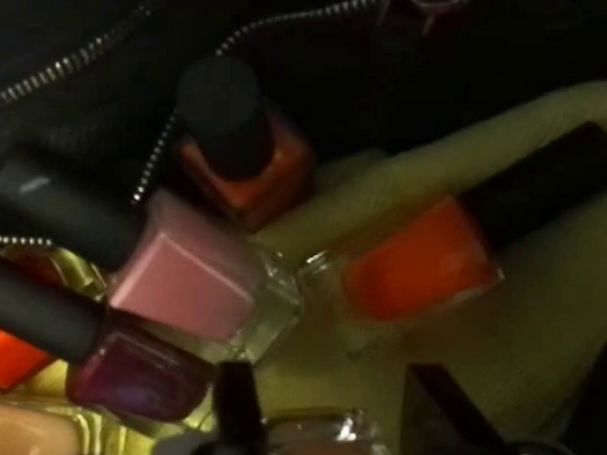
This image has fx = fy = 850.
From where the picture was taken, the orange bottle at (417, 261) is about 22 centimeters away.
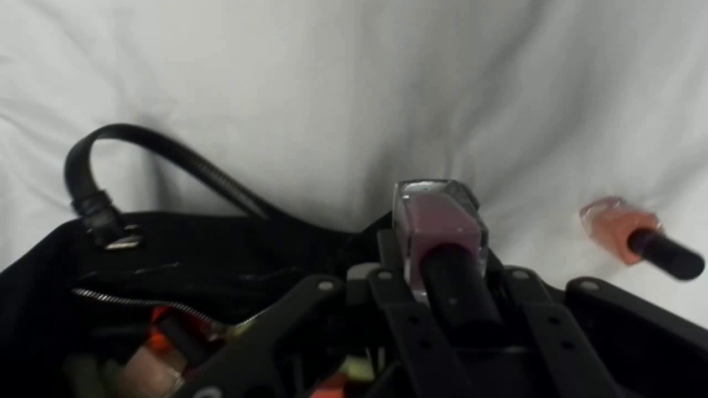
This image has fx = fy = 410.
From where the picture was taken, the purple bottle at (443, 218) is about 14 centimeters away.
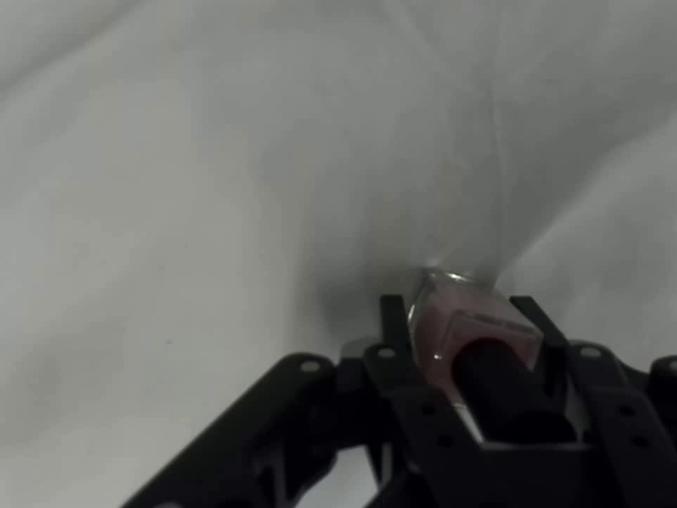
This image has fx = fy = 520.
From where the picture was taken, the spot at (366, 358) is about 12 centimeters away.
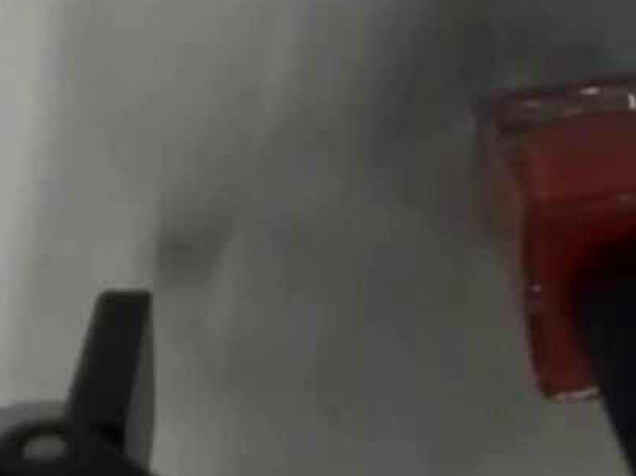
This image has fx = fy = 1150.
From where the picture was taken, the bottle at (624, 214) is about 13 centimeters away.
